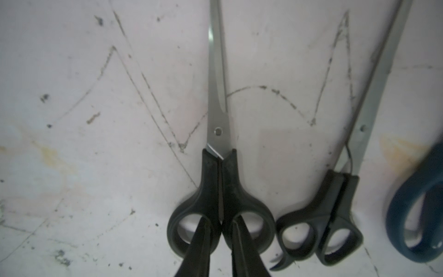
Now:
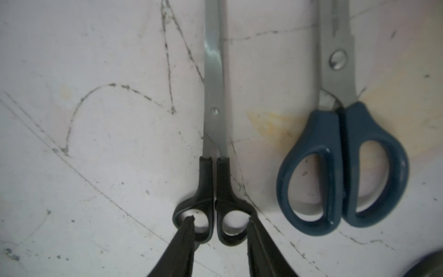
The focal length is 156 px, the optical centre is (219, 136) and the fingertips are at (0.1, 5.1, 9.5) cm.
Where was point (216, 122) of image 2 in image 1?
[360, 140]
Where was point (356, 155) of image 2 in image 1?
out of view
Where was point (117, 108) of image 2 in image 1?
[258, 110]
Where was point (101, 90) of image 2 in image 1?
[249, 90]
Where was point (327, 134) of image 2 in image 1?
out of view
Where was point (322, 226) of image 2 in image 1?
[427, 253]
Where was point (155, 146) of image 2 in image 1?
[281, 155]
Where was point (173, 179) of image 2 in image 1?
[286, 191]
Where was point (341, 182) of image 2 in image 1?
out of view
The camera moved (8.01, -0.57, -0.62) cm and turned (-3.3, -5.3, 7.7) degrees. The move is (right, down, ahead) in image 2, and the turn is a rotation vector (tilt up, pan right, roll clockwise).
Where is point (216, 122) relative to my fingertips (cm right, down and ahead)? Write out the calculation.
In image 1: (360, 140)
Lens distortion: small
Without the rotation = (360, 140) rotated by (3.3, 5.3, -7.7) degrees = (388, 109)
Parallax in x = 388 - 216 = 172 px
Pixels from centre = 388 - 219 = 169 px
Depth = (focal length * move right - pixels from centre * move ahead) / parallax = (156 * 8.01 - 169 * (-0.62)) / 172 = (1249.56 - (-104.78)) / 172 = 1354.34 / 172 = 7.9 cm
Right of the camera = (x - centre x) * depth / focal length = (216 - 219) * 7.9 / 156 = -0.2 cm
Down from the camera = (y - centre y) * depth / focal length = (122 - 136) * 7.9 / 156 = -0.7 cm
From the fingertips = (right, down, depth) - fingertips = (-0.2, -0.7, 7.9) - (0.1, 5.1, 9.5) = (-0.3, -5.8, -1.6) cm
Between the fingers? no
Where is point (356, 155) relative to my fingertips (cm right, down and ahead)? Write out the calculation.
In image 1: out of view, so can't triangulate
Depth by eye ~ 7.7 cm
Right of the camera = (x - centre x) * depth / focal length = (356 - 219) * 7.7 / 156 = 6.8 cm
Down from the camera = (y - centre y) * depth / focal length = (155 - 136) * 7.7 / 156 = 0.9 cm
From the fingertips = (right, down, depth) - fingertips = (6.8, 0.9, 7.7) - (0.1, 5.1, 9.5) = (6.7, -4.2, -1.8) cm
Between the fingers? no
